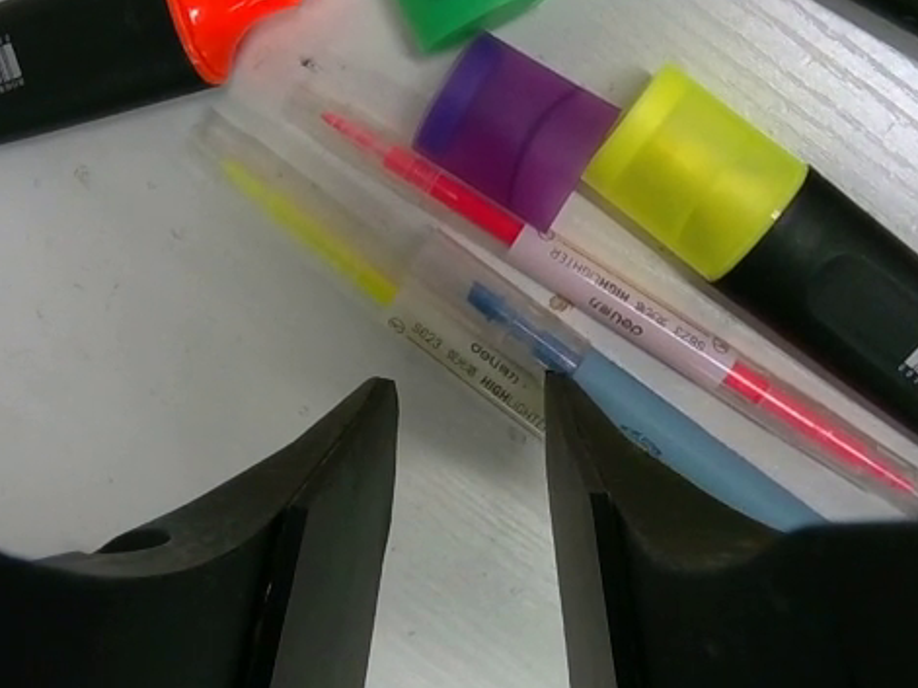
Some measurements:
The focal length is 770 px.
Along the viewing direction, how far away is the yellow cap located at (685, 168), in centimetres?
Around 13.4 centimetres.
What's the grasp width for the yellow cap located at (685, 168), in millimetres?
31 millimetres or so.
